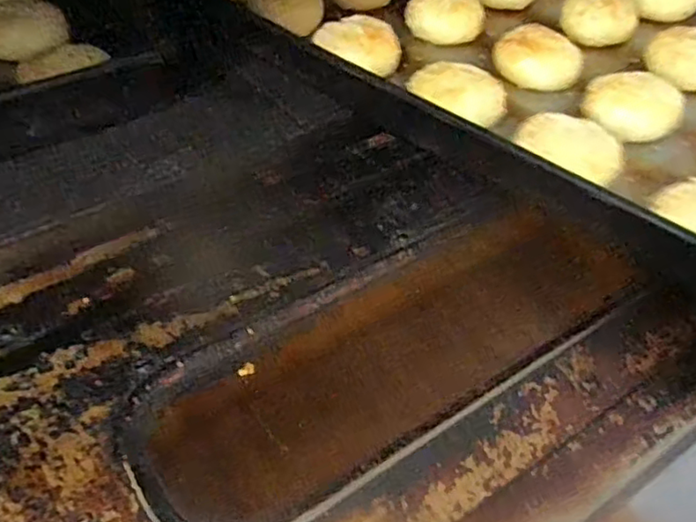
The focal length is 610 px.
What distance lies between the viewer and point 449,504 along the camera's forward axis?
238 mm

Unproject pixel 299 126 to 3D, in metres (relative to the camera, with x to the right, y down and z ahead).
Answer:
(-0.032, -0.091, 0.440)

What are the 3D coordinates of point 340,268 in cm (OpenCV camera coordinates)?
(-0.3, 0.6, 33.9)

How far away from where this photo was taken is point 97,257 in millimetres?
361

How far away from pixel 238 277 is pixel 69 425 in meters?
0.111

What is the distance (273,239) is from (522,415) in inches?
6.97

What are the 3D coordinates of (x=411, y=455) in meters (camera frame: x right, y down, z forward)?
(0.027, 0.083, 0.252)

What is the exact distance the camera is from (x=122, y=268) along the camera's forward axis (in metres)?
0.351

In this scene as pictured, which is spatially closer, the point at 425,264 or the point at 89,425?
the point at 89,425

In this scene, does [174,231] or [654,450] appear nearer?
[654,450]

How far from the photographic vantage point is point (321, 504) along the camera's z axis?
24.0 centimetres

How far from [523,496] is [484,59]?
36.2cm

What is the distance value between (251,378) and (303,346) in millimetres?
30

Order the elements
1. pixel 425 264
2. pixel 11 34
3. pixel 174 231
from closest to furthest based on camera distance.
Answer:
1. pixel 425 264
2. pixel 174 231
3. pixel 11 34

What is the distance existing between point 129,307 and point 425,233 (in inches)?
6.50

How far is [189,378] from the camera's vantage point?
29.1 centimetres

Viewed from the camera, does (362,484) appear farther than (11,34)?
No

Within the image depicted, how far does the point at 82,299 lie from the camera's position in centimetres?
33.4

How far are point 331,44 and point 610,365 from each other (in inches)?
11.71

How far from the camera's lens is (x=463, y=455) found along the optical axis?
0.829 ft

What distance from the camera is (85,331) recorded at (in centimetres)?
31.8

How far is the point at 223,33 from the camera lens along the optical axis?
459 mm

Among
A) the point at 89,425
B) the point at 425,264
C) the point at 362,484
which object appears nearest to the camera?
the point at 362,484
